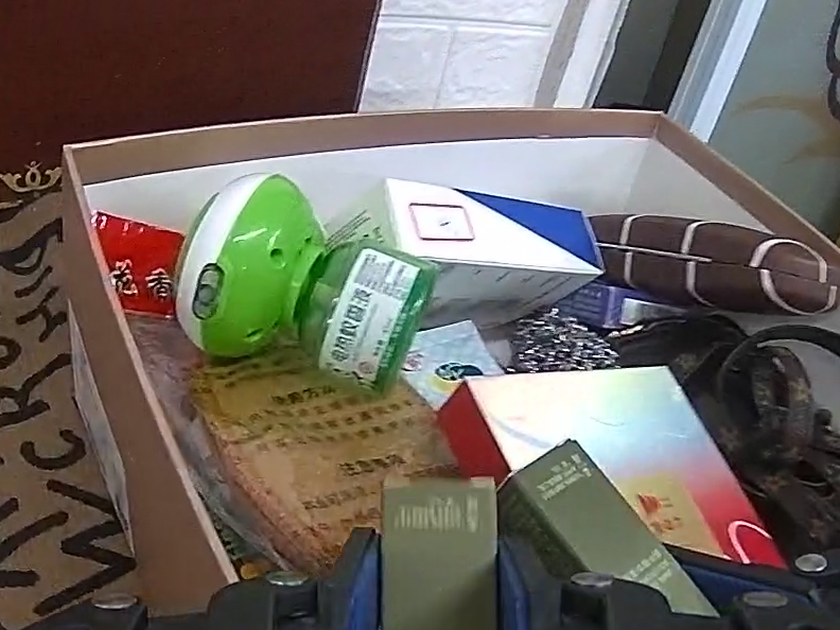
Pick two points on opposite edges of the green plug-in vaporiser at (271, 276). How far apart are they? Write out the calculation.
Physical size ≈ 7.5 cm
Edges: (185, 240), (413, 335)
Apparent size = √((413 - 185)² + (335 - 240)²) = 247 px
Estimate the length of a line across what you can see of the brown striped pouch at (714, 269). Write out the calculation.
Physical size ≈ 3.8 cm
Edges: (711, 310), (719, 221)
Apparent size = √((719 - 711)² + (310 - 221)²) = 89 px
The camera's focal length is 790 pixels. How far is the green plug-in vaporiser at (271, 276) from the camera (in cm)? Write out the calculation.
Depth = focal length · physical size / apparent size = 790 · 7.5 / 247 = 24.0 cm
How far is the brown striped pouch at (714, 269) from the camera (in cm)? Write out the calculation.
Depth = focal length · physical size / apparent size = 790 · 3.8 / 89 = 33.7 cm
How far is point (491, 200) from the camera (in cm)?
31.0
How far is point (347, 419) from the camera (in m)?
0.245
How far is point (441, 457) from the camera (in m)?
0.242
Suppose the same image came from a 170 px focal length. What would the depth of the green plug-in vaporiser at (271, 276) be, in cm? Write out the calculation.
Depth = focal length · physical size / apparent size = 170 · 7.5 / 247 = 5.2 cm
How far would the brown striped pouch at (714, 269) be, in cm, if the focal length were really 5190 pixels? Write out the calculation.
Depth = focal length · physical size / apparent size = 5190 · 3.8 / 89 = 221.6 cm
